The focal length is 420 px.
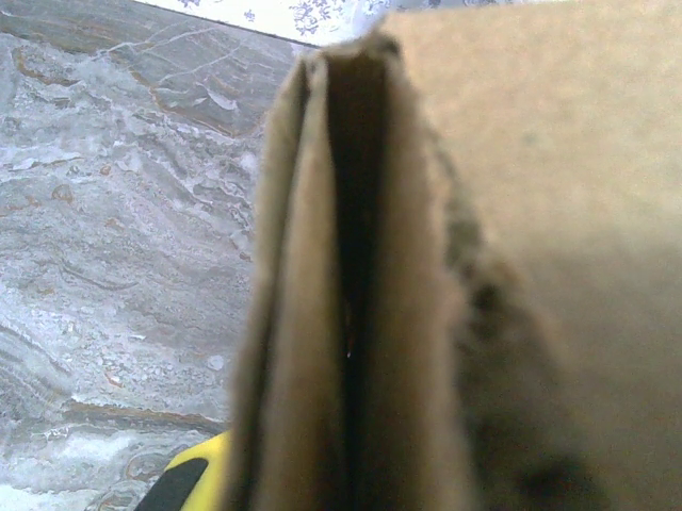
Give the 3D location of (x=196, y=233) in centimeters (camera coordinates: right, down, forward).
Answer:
(-11.5, -1.7, 32.1)

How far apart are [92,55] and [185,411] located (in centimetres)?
31.2

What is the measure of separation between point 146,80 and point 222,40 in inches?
3.60

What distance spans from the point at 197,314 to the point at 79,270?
85 millimetres

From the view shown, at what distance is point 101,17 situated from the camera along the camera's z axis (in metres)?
0.379

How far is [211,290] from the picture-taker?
0.306 metres

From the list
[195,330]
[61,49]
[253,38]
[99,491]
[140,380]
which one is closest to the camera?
[99,491]

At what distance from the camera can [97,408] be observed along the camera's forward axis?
10.01 inches

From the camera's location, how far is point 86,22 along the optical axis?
0.372 metres

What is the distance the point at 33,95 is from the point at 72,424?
25.6 cm

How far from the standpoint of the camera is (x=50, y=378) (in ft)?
0.831

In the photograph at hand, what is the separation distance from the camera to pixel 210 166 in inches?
13.73

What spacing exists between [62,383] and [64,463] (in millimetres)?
46

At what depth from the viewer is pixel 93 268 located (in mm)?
287

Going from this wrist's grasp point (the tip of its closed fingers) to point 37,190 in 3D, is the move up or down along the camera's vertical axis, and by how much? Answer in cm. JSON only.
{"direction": "up", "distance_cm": 8.3}

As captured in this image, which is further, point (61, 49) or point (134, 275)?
point (61, 49)

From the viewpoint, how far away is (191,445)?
26.2 centimetres

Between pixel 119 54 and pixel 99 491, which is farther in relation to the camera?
pixel 119 54

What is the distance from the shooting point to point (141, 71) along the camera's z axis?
36.8 cm

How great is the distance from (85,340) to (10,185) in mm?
128

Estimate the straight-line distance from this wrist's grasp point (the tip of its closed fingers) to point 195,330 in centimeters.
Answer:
22.6

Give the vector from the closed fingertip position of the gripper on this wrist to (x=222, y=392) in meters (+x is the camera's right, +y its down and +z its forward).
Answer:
(-0.085, 0.057, 0.187)

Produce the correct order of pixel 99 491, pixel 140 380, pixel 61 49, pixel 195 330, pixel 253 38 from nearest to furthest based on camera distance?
pixel 99 491, pixel 140 380, pixel 195 330, pixel 61 49, pixel 253 38

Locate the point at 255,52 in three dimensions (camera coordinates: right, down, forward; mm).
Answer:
(-92, -205, 418)

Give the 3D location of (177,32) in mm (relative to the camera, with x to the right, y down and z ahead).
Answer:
(-162, -215, 398)

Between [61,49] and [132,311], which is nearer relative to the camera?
[132,311]
